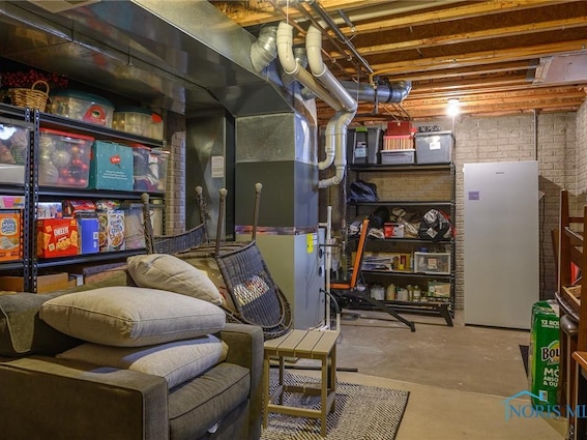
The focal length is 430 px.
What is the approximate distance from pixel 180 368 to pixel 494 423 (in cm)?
192

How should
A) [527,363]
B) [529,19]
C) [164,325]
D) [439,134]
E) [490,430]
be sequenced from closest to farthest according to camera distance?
[164,325], [490,430], [529,19], [527,363], [439,134]

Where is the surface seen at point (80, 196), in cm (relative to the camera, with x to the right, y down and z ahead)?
(-151, -17, 303)

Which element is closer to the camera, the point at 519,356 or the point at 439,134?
the point at 519,356

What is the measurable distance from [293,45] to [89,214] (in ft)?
6.54

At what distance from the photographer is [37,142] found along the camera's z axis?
8.59ft

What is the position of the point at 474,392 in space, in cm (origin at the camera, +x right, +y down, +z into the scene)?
(125, 120, 303)

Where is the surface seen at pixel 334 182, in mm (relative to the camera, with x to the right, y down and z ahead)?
(433, -391, 4554)

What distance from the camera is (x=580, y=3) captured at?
2.86 m

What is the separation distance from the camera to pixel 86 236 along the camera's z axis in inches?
117

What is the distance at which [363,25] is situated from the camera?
9.93 ft

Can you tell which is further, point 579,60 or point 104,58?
point 579,60

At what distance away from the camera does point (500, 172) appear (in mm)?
4954

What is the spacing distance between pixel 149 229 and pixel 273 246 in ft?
4.85

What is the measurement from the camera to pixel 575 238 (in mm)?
2373

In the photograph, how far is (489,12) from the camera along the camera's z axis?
8.92 feet

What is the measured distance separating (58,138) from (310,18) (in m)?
1.83

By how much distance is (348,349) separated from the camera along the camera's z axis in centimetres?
401

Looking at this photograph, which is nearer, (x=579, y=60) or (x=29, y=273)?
(x=29, y=273)

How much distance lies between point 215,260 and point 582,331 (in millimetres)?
1954

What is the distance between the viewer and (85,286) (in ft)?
6.93

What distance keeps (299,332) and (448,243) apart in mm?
3455

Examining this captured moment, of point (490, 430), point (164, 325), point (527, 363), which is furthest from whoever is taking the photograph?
point (527, 363)
